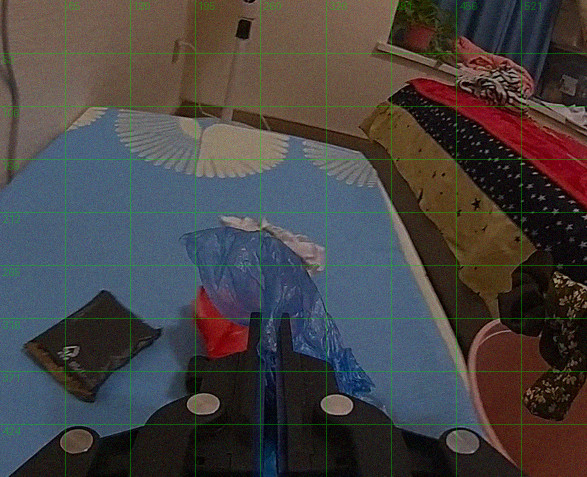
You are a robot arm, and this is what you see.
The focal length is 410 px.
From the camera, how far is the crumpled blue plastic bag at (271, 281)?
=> That's 0.138 meters.
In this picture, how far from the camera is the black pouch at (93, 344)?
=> The black pouch at (93, 344) sits about 0.244 meters away.
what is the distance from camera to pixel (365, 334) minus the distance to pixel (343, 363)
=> 0.193 meters farther.
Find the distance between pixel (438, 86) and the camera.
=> 1.046 meters from the camera.
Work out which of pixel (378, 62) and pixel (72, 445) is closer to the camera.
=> Looks like pixel (72, 445).
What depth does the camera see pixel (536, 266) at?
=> The depth is 0.201 meters.
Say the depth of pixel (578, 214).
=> Close to 0.467 meters.
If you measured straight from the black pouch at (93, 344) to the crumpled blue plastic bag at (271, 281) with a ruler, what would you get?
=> Best guess: 0.174 meters.
